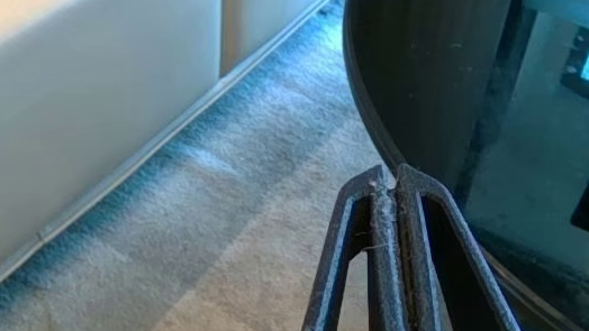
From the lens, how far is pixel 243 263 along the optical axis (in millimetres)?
1059

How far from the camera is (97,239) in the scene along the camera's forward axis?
1078 mm

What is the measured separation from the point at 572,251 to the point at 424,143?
0.14m

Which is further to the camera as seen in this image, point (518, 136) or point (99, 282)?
point (99, 282)

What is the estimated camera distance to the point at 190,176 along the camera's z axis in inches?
47.00

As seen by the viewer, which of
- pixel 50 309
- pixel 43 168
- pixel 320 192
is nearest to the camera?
pixel 43 168

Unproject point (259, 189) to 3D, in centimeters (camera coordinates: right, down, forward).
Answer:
(-5.5, 4.1, 118.0)

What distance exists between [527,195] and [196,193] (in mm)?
712

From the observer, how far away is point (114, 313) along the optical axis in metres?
0.98

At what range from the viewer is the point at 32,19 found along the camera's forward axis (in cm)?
72.4

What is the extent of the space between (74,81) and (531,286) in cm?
54.8

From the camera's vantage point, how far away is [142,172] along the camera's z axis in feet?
3.94

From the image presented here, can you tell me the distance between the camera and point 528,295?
1.522 ft

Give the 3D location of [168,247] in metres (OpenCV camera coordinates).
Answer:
(-0.183, 0.122, 1.076)

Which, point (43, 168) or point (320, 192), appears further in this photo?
point (320, 192)

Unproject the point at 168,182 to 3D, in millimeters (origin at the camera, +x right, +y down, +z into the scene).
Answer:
(-199, 30, 1184)

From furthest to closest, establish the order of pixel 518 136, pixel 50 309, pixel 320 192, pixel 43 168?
pixel 320 192
pixel 50 309
pixel 43 168
pixel 518 136

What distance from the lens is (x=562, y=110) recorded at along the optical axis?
0.61 m

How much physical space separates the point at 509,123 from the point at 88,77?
471 millimetres

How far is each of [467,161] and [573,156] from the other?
87 millimetres

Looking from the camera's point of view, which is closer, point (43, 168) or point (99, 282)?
point (43, 168)

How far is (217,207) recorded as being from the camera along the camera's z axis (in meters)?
1.15

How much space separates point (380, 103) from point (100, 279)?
22.64 inches
